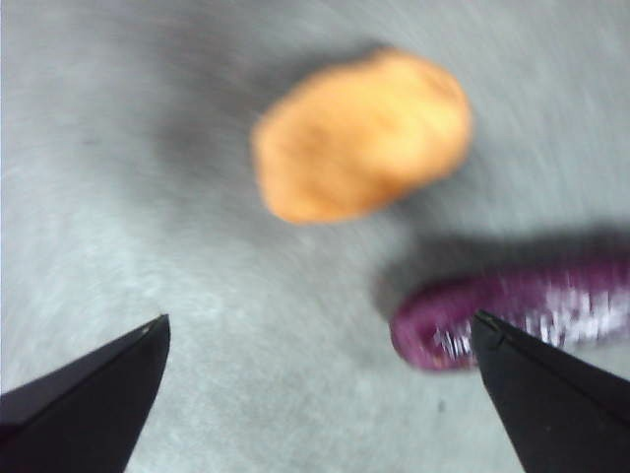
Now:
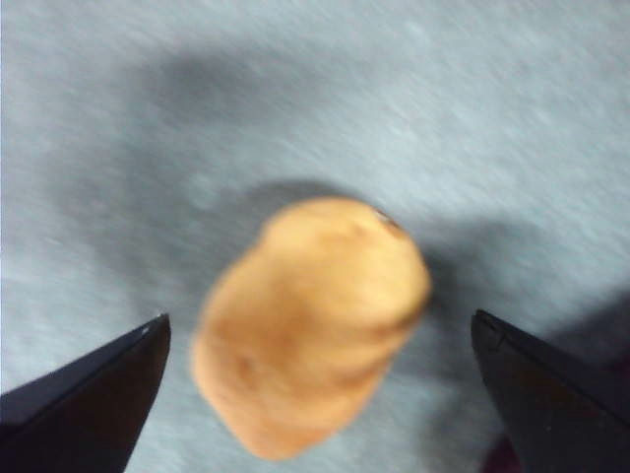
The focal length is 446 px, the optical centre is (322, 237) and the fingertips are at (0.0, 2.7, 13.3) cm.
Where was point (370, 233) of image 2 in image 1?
[440, 85]
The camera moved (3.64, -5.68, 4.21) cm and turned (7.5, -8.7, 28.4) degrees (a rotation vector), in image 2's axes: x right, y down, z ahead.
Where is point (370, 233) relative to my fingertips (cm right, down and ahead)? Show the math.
In image 1: (440, 85)
Lens distortion: small
Without the rotation = (440, 85) rotated by (-7.5, 8.7, -28.4) degrees = (432, 88)
Disparity in y = 88 - 233 = -145 px
Pixels from centre = 88 - 237 = -149 px
Depth = (focal length * move down - pixels from centre * move ahead) / disparity = (446 * (-5.68) - (-149) * 4.21) / (-145) = (-2533.28 - (-627.29)) / (-145) = -1905.99 / (-145) = 13.1 cm
Right of the camera = (x - centre x) * depth / focal length = (370 - 322) * 13.1 / 446 = 1.4 cm
Down from the camera = (y - centre y) * depth / focal length = (233 - 237) * 13.1 / 446 = -0.1 cm
From the fingertips = (right, down, depth) - fingertips = (1.4, -0.1, 13.1) - (0.0, 2.7, 13.3) = (1.4, -2.8, -0.2) cm
Between the fingers? no
